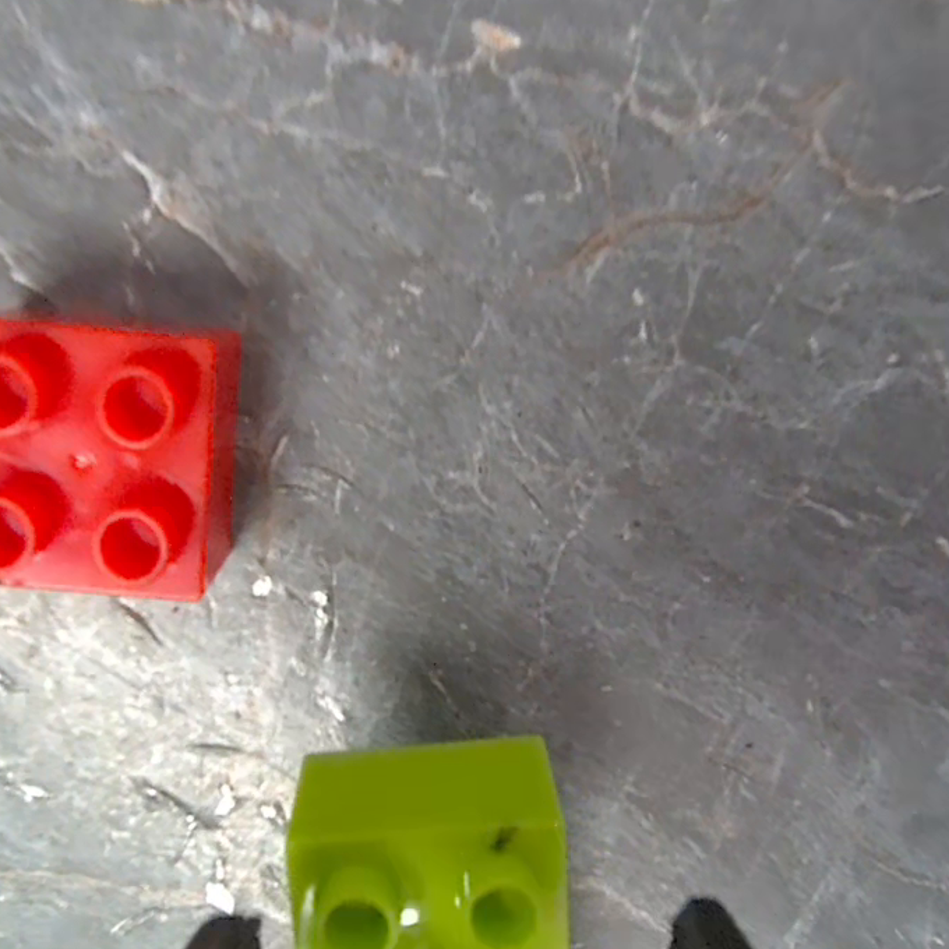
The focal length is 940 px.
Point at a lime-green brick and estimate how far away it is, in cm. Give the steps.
Pixel: (424, 836)
Endpoints: (294, 932), (566, 908)
Size in pixels = √((566 - 294)² + (932 - 908)²) = 273 px
Actual size ≈ 3.2 cm
Depth = focal length × actual size / size in pixels = 940 × 3.2 / 273 = 11.0 cm
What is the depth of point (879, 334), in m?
0.137
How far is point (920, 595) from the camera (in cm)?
14.4
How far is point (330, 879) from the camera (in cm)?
11.2
